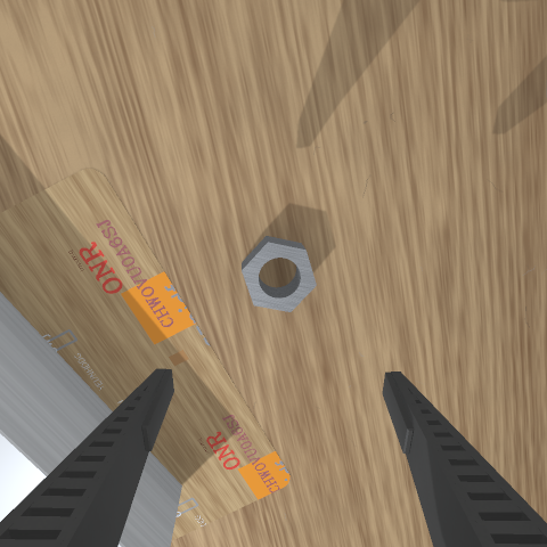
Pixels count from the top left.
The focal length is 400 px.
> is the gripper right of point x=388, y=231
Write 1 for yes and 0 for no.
0
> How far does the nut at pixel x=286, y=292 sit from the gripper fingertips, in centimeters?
8.7
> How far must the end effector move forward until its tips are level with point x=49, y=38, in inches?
4.2
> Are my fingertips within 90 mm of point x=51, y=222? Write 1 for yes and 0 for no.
0
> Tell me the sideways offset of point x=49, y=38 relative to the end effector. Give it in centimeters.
11.8 left
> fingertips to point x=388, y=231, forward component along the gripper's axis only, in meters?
0.110
